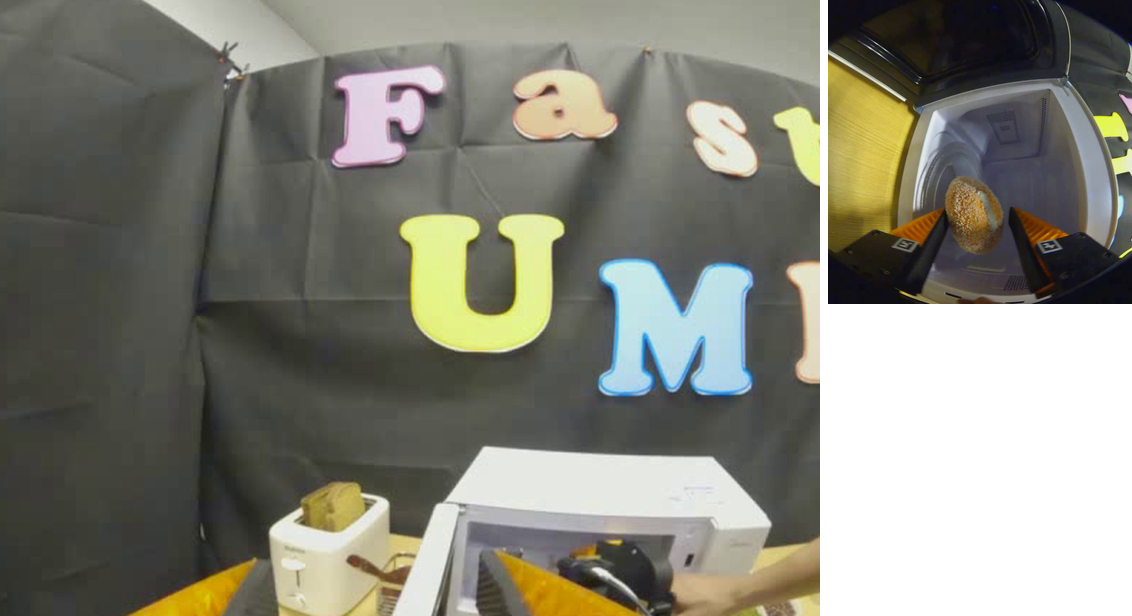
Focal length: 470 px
What's the distance between the spot at pixel column 52, row 351 and the spot at pixel column 256, row 543? Answer in millimeters. Approximately 721 mm.
Range to the white toaster at column 328, row 557? Answer in millimeters. Approximately 546 mm.
How far is it from the spot at pixel column 118, row 333 over to the white toaster at column 328, row 557? Answer in millimeters. I get 676 mm.
How far does the camera sit from the white microwave at column 605, row 495? Answer in millimeters. That's 561 mm.
distance from the white microwave at column 605, row 495 to the spot at pixel column 525, row 328? Answer in millimeters. Straight line: 456 mm.
